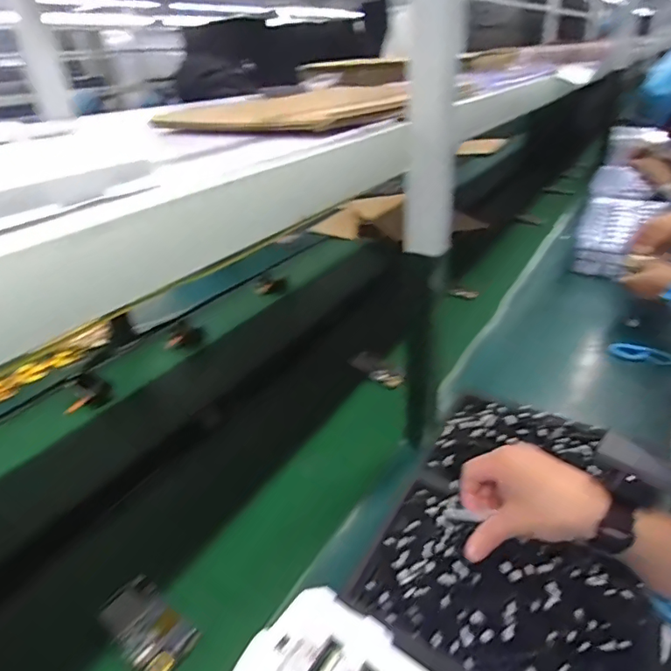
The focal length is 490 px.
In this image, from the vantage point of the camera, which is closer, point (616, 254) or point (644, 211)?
point (616, 254)

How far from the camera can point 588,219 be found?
1378 millimetres

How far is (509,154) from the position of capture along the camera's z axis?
2566mm

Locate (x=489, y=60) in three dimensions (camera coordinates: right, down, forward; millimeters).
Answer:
(381, -679, 1226)

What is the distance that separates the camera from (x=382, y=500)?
25.98 inches

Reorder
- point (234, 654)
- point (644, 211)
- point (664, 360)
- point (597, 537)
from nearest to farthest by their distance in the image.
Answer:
point (597, 537) → point (234, 654) → point (664, 360) → point (644, 211)

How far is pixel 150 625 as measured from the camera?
1.764 ft

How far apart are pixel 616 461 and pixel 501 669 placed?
0.726 feet

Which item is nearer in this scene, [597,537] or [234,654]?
[597,537]

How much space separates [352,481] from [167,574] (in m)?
0.260

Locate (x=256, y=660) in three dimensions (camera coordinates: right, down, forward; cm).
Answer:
(-7.0, 28.8, 43.6)

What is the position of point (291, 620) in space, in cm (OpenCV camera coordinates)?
(-4.1, 26.7, 46.0)

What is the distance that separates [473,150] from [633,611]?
2357 mm

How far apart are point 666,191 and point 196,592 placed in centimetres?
167.3

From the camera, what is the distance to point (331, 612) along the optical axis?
0.466 m

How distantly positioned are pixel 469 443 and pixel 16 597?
566mm

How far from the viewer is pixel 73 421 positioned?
2.822ft

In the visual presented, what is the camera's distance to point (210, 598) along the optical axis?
1.989 feet

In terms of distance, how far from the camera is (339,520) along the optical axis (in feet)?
2.181

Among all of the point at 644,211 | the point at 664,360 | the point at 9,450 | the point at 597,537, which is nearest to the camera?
the point at 597,537

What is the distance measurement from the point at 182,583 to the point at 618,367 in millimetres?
833

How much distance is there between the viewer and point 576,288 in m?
1.232

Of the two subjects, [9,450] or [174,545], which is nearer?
[174,545]
